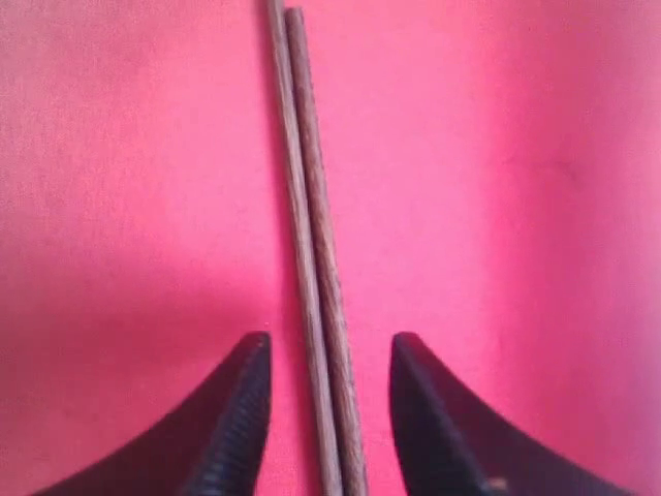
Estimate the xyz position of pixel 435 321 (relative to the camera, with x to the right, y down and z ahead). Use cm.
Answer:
(3.3, 2.9, 15.9)

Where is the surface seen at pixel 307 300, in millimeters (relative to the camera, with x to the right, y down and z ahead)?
(-6, 21, 150)

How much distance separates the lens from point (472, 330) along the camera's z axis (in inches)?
6.32

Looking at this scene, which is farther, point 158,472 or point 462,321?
point 462,321

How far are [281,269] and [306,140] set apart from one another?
0.039 metres

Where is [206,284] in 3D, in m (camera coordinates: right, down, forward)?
(-0.036, 0.017, 0.150)

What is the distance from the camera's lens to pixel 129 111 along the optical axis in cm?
14.6

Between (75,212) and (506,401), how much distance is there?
14.2 centimetres

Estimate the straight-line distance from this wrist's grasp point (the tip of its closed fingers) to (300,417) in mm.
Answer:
42

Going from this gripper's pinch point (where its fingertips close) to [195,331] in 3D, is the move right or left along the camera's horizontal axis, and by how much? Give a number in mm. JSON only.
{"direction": "left", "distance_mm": 41}

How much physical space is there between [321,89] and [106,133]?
0.207ft

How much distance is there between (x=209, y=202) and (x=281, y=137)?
0.093 feet

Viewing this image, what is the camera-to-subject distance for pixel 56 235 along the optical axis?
146mm

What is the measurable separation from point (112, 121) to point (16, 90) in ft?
0.089

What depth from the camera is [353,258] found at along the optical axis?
15.6 cm

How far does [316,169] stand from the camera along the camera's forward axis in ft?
0.492

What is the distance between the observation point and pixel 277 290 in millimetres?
152

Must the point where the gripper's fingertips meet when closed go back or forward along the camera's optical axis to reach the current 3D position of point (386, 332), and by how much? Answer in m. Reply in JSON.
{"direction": "forward", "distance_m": 0.038}

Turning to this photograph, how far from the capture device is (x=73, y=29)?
14.4cm

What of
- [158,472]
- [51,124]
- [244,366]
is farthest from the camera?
[51,124]

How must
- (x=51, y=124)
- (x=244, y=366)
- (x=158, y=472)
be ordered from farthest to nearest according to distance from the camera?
(x=51, y=124), (x=244, y=366), (x=158, y=472)

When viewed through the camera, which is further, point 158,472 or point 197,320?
point 197,320

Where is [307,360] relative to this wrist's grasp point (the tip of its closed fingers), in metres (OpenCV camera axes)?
(-0.008, 0.006, 0.032)

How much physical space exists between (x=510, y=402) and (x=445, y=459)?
0.105 metres

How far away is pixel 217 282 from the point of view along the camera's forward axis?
15.0 centimetres

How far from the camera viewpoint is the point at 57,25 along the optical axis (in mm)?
144

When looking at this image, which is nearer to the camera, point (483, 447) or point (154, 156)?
point (483, 447)
